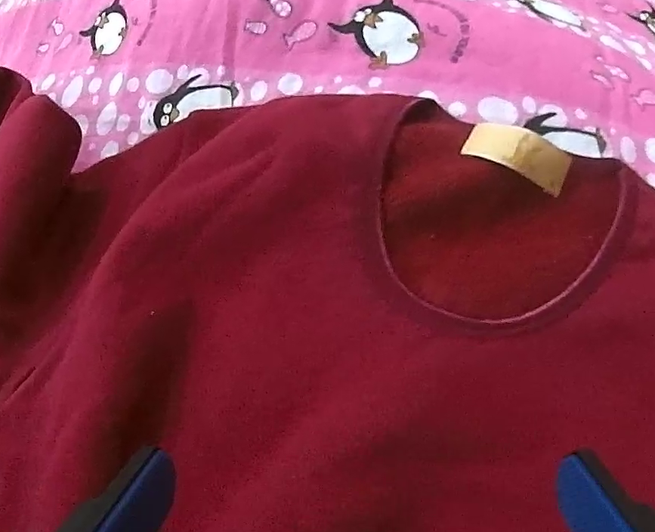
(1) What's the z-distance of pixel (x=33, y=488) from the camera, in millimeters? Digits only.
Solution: 135
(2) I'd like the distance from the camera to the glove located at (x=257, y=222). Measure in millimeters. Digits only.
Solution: No glove in view.
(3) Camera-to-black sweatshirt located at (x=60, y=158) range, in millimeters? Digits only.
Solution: No black sweatshirt visible.
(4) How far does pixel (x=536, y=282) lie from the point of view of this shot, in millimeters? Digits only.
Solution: 164
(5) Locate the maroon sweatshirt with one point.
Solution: (x=383, y=407)
